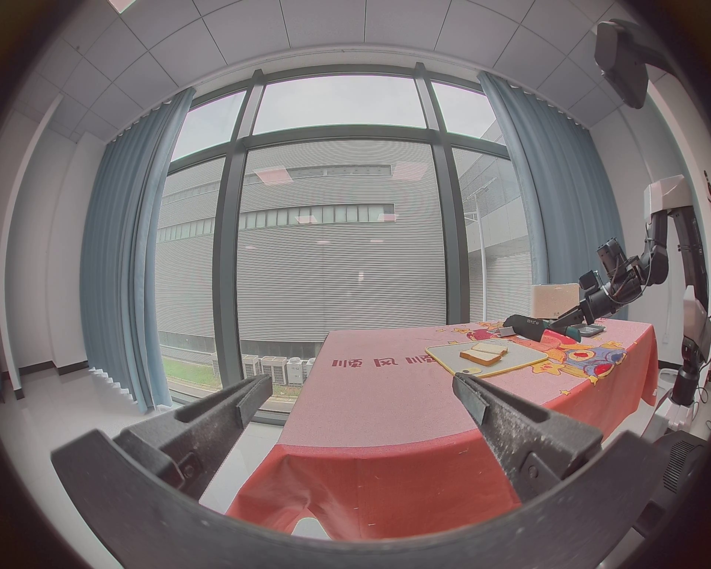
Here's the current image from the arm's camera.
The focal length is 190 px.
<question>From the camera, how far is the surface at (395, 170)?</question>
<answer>120.1 centimeters</answer>
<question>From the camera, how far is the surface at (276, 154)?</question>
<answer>118.4 centimeters</answer>
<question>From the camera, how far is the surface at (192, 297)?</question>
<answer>111.7 centimeters</answer>
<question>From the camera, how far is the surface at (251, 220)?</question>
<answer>119.2 centimeters</answer>
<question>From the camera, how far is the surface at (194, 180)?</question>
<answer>111.4 centimeters</answer>
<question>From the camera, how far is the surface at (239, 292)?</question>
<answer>118.7 centimeters</answer>
